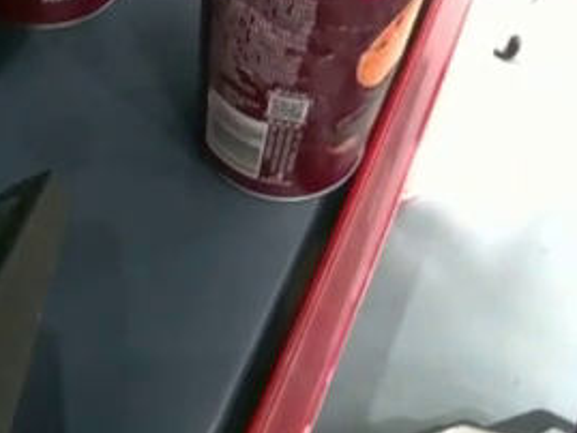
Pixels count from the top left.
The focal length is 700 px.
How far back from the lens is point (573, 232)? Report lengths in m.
About 1.442m from the camera.
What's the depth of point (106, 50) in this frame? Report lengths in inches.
11.1in from the camera.
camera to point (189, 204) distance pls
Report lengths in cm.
Approximately 25.5cm.
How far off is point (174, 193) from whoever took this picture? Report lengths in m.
Depth: 0.256m.
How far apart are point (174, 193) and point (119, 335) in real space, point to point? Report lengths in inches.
Around 2.2in, point to point.
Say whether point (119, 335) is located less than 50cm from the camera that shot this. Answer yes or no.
yes
